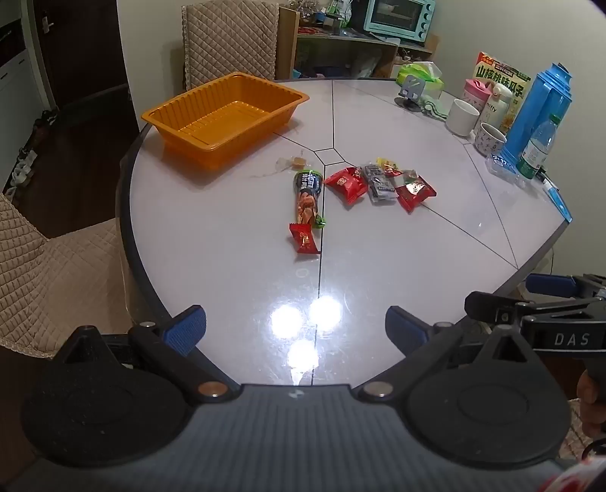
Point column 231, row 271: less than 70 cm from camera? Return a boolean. True
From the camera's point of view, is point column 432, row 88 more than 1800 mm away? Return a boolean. False
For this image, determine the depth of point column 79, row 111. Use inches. ~76.7 in.
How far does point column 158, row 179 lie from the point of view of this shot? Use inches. ~17.2 in.
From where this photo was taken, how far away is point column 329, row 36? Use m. ~1.011 m.
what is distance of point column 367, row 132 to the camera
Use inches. ~23.3 in.
